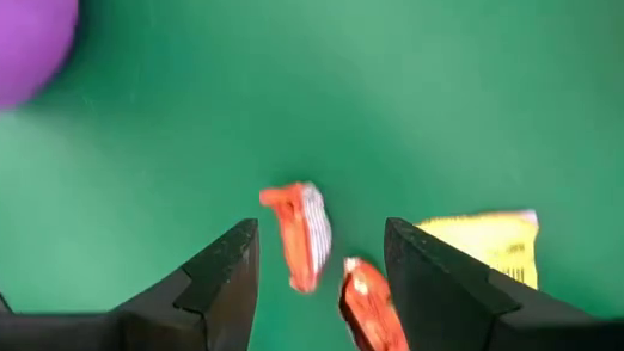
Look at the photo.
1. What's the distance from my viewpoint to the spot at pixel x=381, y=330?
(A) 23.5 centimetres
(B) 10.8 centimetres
(A) 23.5 centimetres
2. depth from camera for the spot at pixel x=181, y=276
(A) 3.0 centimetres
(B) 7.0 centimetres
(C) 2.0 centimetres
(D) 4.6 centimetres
(B) 7.0 centimetres
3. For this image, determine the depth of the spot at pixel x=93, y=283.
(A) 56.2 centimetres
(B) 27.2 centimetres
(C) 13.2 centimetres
(B) 27.2 centimetres
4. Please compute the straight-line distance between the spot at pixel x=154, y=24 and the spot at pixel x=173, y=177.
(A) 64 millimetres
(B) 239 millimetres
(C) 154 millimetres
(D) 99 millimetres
(D) 99 millimetres
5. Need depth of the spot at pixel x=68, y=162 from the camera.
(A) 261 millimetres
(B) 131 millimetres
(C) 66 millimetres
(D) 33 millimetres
(A) 261 millimetres
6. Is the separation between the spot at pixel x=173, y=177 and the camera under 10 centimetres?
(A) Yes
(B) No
(B) No
